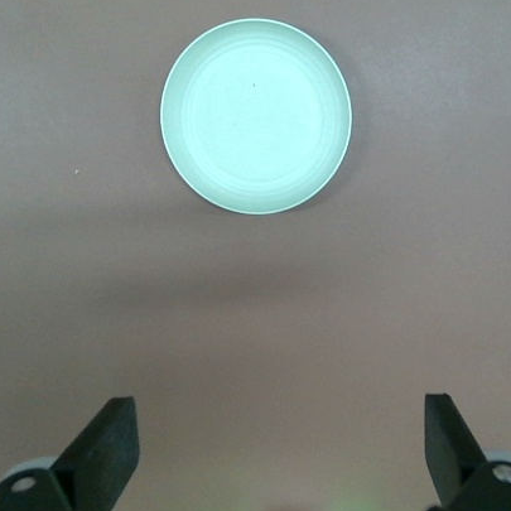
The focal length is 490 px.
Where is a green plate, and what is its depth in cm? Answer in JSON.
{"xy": [255, 97], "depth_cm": 58.6}
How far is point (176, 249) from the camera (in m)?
0.629
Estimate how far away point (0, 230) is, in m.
0.630
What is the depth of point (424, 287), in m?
0.628
